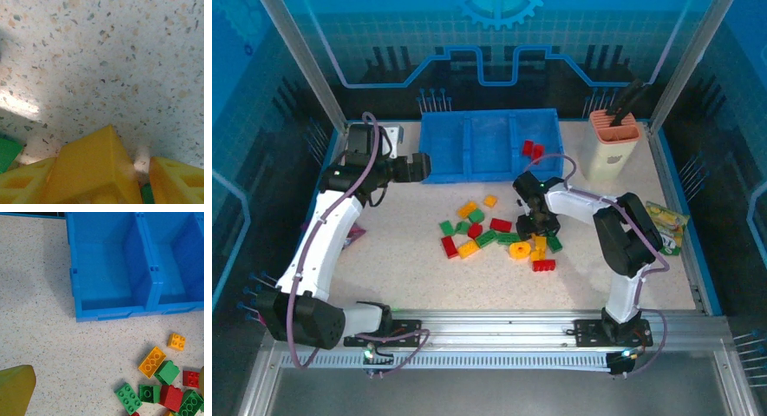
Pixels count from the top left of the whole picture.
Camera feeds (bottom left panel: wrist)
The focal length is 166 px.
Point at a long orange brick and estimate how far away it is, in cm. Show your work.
Location: (152, 361)
Edges: (143, 373), (161, 350)
Size in pixels = sqrt((161 - 143)^2 + (373 - 350)^2) = 29 px
Physical size ≈ 6.4 cm
Depth = focal length * physical size / size in pixels = 166 * 6.4 / 29 = 36.6 cm
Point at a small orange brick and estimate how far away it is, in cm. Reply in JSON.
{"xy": [176, 341], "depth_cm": 37.1}
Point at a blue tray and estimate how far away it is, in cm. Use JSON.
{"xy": [105, 314], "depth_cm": 32.5}
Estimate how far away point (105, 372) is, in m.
0.342
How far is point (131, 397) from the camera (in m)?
0.317
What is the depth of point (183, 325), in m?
0.413
